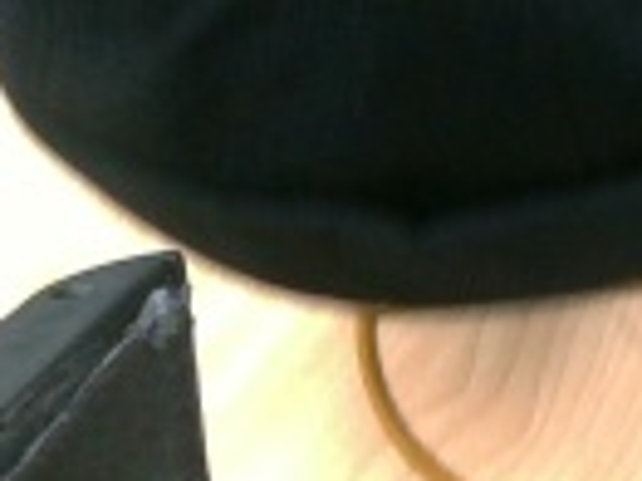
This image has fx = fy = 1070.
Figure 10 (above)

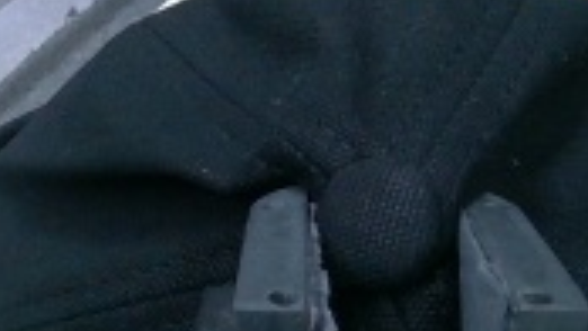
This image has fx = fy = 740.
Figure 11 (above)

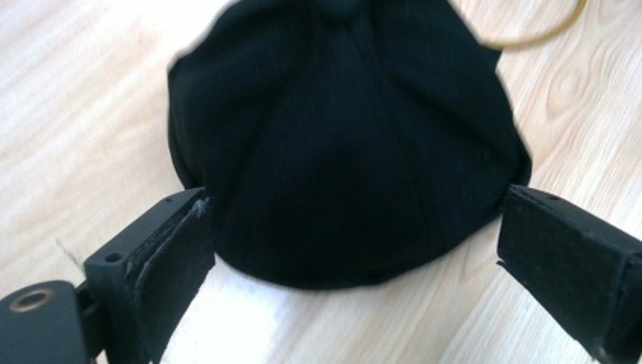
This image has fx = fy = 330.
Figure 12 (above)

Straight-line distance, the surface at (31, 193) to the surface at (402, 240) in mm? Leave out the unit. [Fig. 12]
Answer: 245
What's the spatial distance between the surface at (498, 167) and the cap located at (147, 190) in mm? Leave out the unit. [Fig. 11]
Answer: 59
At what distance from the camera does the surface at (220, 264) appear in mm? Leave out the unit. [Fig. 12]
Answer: 198
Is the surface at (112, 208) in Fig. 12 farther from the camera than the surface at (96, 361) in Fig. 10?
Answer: Yes.
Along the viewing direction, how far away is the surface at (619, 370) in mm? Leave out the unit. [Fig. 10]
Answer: 314
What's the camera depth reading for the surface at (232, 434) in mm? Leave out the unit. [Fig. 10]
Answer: 352
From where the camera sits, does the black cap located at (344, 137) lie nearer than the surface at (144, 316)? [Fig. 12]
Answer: No.
